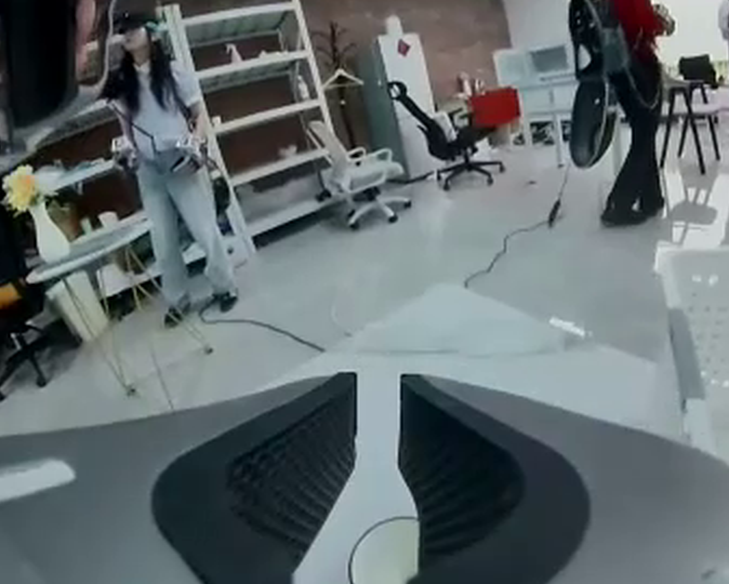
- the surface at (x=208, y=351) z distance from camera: 5.0 feet
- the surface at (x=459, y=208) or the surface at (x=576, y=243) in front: the surface at (x=576, y=243)
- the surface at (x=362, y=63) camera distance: 9.3 feet
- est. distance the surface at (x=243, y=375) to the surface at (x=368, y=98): 9.7 feet
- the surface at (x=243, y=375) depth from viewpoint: 4.3 feet
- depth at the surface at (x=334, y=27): 7.9 feet
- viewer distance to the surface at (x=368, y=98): 10.0 feet
